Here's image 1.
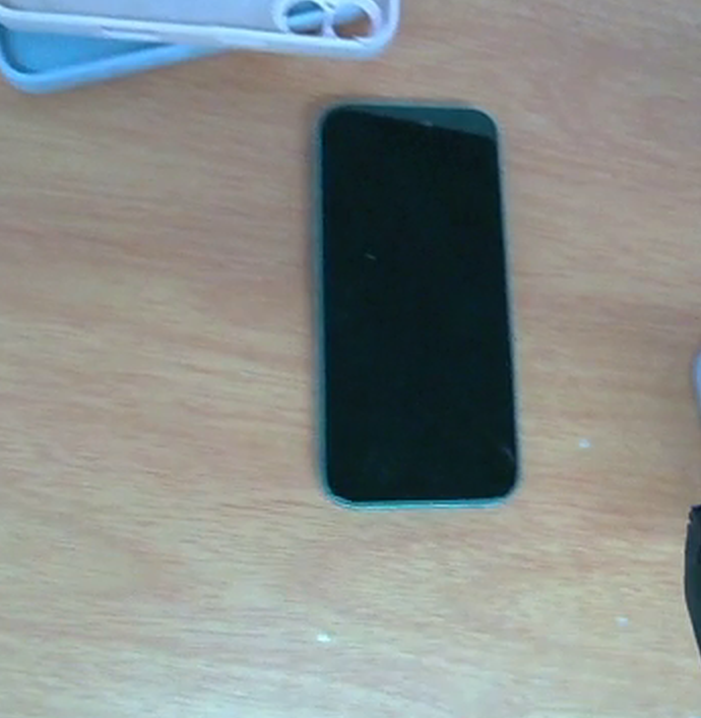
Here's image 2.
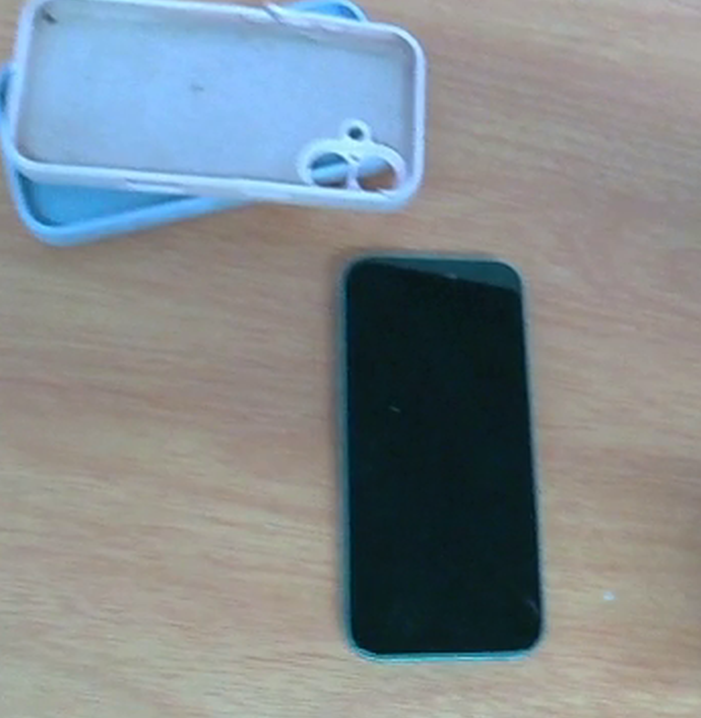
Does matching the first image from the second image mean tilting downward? yes
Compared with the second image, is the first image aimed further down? yes
